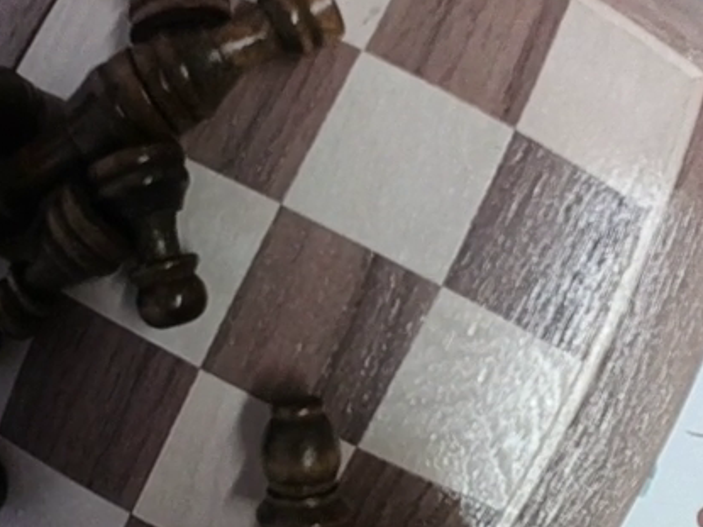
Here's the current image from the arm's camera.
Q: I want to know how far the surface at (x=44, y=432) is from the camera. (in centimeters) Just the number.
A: 9.1
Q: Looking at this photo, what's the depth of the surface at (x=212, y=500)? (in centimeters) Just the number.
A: 9.2
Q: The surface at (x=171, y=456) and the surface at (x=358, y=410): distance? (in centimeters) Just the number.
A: 3.3
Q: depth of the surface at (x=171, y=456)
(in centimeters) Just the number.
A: 9.2
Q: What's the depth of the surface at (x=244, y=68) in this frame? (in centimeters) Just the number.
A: 8.6
